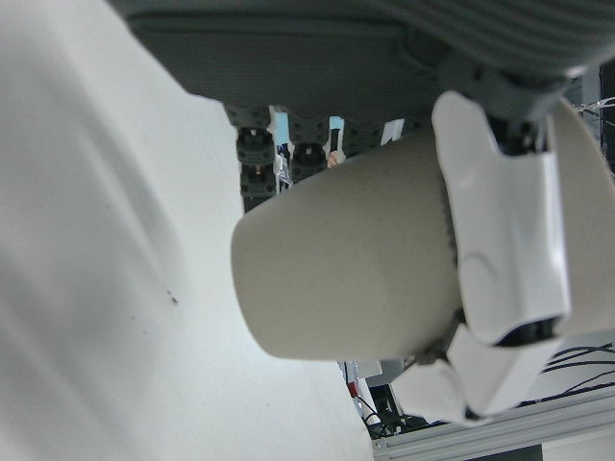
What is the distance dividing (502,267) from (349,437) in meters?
0.58

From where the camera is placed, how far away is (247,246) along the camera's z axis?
12.2cm

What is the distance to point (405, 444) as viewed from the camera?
0.73 m

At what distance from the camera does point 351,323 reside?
11.0 cm

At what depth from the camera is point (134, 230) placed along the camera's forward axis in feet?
0.73

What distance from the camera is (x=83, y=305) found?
17.1cm

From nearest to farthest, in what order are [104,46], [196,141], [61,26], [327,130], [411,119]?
[411,119]
[327,130]
[61,26]
[104,46]
[196,141]

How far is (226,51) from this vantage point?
0.08m

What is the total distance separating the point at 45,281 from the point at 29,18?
116mm

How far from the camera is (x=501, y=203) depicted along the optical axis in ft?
0.25

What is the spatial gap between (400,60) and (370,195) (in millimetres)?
33

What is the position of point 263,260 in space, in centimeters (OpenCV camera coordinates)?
(-1.2, 0.9, 11.8)

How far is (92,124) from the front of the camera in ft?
0.70

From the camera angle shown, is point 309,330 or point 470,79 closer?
point 470,79

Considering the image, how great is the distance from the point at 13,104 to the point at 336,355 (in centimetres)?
15.0

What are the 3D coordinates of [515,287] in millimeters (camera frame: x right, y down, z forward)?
(35, 10, 76)

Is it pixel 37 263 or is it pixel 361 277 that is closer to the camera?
pixel 361 277

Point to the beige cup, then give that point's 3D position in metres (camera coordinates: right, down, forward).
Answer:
(355, 259), at (0.011, 0.007, 0.106)
